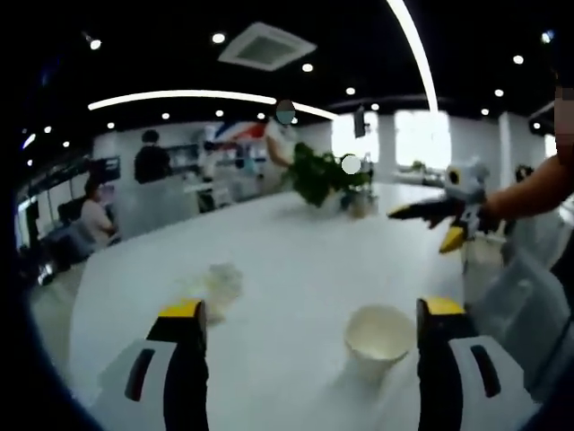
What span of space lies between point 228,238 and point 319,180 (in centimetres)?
42.0

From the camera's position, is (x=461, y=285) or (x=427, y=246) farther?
(x=427, y=246)

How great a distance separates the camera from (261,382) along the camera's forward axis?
0.582ft

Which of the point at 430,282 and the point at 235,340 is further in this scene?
the point at 430,282

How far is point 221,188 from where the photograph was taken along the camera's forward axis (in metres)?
2.527

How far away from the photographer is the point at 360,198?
79.5cm

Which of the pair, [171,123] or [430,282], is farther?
[171,123]

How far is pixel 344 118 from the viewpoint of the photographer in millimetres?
5371

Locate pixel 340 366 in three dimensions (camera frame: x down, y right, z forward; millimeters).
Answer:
(197, 46, 200)

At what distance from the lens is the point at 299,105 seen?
178.59 inches

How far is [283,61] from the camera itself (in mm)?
1940

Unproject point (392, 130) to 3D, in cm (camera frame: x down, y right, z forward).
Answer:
(-255.5, 243.9, 460.6)

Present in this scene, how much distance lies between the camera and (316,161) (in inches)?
30.00

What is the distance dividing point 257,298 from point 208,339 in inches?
5.33

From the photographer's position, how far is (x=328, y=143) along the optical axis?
595.1cm

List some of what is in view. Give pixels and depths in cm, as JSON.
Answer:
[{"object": "white paper cup", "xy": [379, 335], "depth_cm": 16.8}, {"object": "potted plant", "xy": [316, 174], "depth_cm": 72.8}, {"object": "white table", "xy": [296, 241], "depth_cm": 60.4}]

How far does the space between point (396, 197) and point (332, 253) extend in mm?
874

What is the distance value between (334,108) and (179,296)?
5.989 meters
